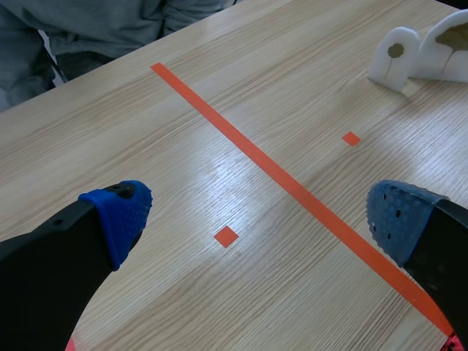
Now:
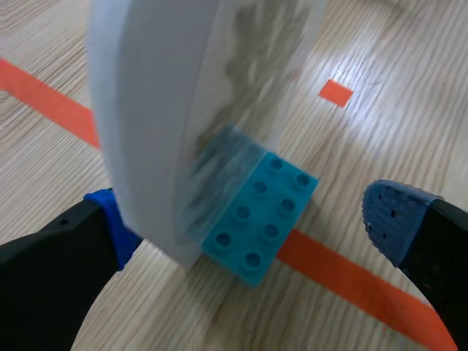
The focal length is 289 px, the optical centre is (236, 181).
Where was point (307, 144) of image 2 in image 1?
[327, 159]
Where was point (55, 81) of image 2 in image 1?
[215, 105]
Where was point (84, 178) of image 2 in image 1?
[221, 149]
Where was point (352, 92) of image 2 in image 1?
[360, 139]
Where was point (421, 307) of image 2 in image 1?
[356, 236]
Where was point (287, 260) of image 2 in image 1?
[301, 202]
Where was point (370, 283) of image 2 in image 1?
[336, 221]
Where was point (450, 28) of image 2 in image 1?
[434, 118]
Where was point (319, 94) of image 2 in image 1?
[342, 137]
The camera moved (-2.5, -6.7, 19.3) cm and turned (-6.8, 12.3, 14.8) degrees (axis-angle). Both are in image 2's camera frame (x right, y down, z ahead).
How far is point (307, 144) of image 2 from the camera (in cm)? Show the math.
Match in image 1: (327, 159)
Lens distortion: small
With the camera's turn undone = (327, 159) rotated by (6.8, -12.3, -14.8) degrees = (251, 112)
Shift in x = 251 - 307 = -56 px
Pixels from centre = 251 - 236 = 15 px
Depth = (focal length * move right - pixels from centre * move ahead) / shift = (289 * (-2.5) - 15 * 19.3) / (-56) = (-722.5 - 289.5) / (-56) = -1012 / (-56) = 18.1 cm
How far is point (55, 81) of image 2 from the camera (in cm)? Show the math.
Match in image 1: (215, 105)
Lens distortion: small
With the camera's turn undone = (215, 105) rotated by (6.8, -12.3, -14.8) degrees = (124, 80)
Shift in x = 124 - 55 = 69 px
Pixels from centre = 124 - 236 = -112 px
Depth = (focal length * move right - pixels from centre * move ahead) / shift = (289 * (-2.5) - (-112) * 19.3) / 69 = (-722.5 - (-2161.6)) / 69 = 1439.1 / 69 = 20.9 cm
